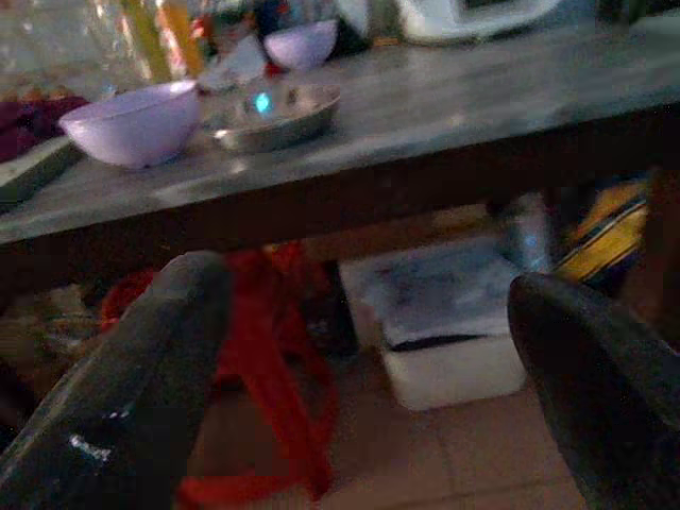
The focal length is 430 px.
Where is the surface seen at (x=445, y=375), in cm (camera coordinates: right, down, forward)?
(21.8, 26.1, 92.1)

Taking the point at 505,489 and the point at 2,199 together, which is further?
the point at 505,489

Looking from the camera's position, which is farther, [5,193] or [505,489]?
[505,489]

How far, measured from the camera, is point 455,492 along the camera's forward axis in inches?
33.40

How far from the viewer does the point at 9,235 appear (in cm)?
43.1

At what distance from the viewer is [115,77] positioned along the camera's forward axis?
0.884 m

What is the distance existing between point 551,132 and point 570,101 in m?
0.046

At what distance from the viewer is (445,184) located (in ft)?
1.412

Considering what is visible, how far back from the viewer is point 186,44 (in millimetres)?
792

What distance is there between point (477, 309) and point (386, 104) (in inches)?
20.22

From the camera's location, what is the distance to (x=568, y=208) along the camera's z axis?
0.931 metres

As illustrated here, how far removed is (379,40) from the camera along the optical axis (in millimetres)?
930

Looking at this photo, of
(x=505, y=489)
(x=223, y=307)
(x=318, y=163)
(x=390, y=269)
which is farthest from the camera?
(x=390, y=269)

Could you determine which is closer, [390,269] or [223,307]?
[223,307]

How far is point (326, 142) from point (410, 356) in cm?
56.4

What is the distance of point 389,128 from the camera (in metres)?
0.452

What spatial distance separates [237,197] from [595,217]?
75.4 cm

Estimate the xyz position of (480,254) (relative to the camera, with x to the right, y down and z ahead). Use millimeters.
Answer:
(324, 3, 1020)

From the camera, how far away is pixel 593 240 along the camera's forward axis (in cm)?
86.8

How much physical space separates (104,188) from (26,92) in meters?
0.677

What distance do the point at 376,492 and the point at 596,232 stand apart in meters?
0.690

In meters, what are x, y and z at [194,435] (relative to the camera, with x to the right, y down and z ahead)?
(-0.027, 0.033, 0.078)

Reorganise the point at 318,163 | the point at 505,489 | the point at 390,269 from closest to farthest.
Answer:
the point at 318,163 → the point at 505,489 → the point at 390,269
